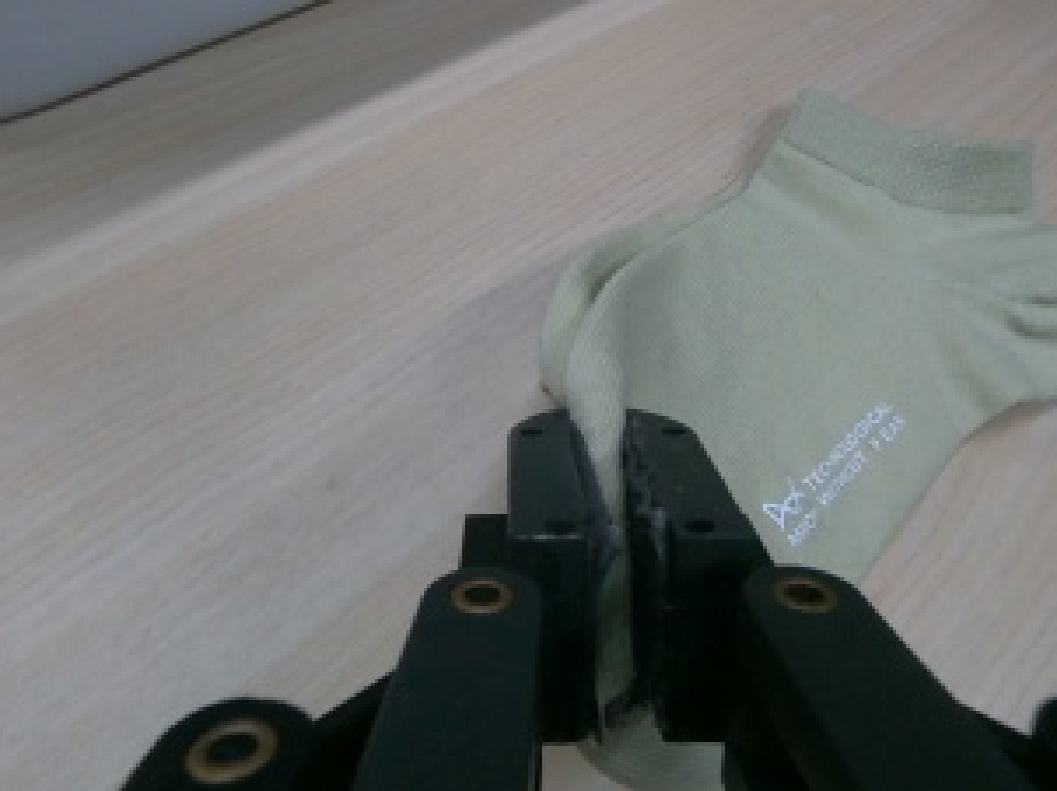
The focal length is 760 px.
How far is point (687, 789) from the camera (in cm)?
10.9
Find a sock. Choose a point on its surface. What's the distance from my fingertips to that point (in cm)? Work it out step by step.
Where the fingertips would meet: pixel (600, 470), depth ~ 11.4 cm
Sock: pixel (827, 316), depth ~ 17.5 cm
Ahead = object depth - fingertip depth = 17.5 - 11.4 = 6.1 cm
Right of the fingertips ~ 5.8 cm
Down from the fingertips ~ -3.2 cm
Distance = sqrt(ahead**2 + right**2 + down**2) = sqrt(6.1**2 + 5.8**2 + (-3.2)**2) = 9.0 cm
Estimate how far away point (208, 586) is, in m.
0.128
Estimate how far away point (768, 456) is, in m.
0.155
